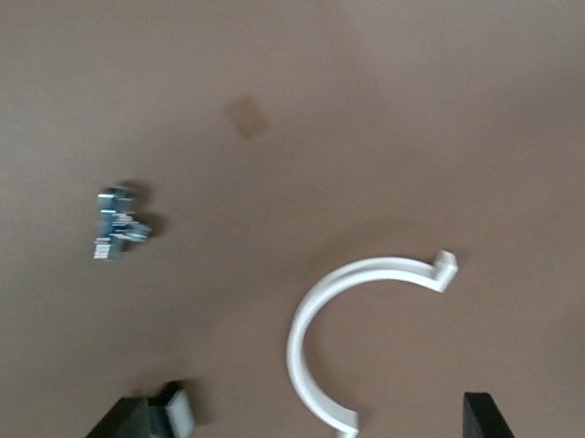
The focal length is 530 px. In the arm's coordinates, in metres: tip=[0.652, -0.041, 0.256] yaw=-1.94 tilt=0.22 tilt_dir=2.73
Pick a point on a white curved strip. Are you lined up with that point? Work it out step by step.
White curved strip: at (434, 277)
Where the gripper would land: (331, 182)
Offset right in the picture ≈ 0.080 m
Offset up in the picture ≈ -0.075 m
Picture right, in the arm's axes = (cos(yaw), sin(yaw)) = (cos(-1.94), sin(-1.94)) = (-0.361, -0.933)
Picture up, in the arm's axes = (-sin(yaw), cos(yaw)) = (0.933, -0.361)
Move = offset right × picture right + offset up × picture up = 0.080 × (-0.361, -0.933) + (-0.075) × (0.933, -0.361) = (-0.099, -0.048) m
New position = tip + move = (0.652, -0.041) + (-0.099, -0.048) = (0.553, -0.089) m
Length of the move = √((-0.099)² + (-0.048)²) = 0.110 m
Lined up (within 0.02 m)? 0.110 ≥ 0.02, so no
